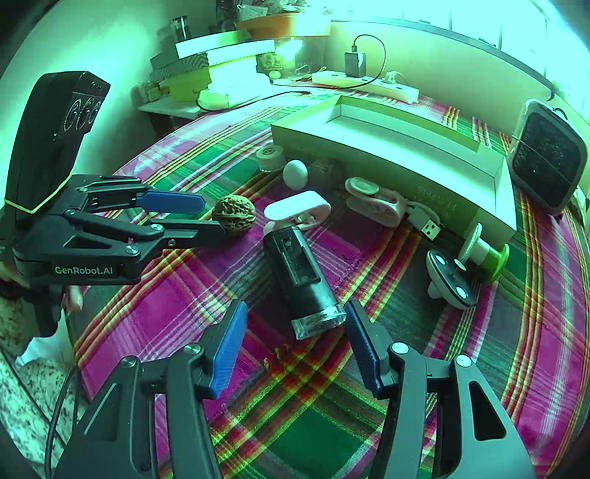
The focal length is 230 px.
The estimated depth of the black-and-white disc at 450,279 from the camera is 10.7 cm.
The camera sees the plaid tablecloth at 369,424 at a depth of 8.5 cm.
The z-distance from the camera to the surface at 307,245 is 13.4 cm.
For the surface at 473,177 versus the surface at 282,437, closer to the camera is the surface at 282,437.
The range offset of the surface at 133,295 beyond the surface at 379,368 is 7.5 cm.
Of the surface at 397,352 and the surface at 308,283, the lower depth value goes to the surface at 397,352.
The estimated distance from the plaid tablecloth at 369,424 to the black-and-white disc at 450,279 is 9.2 cm.
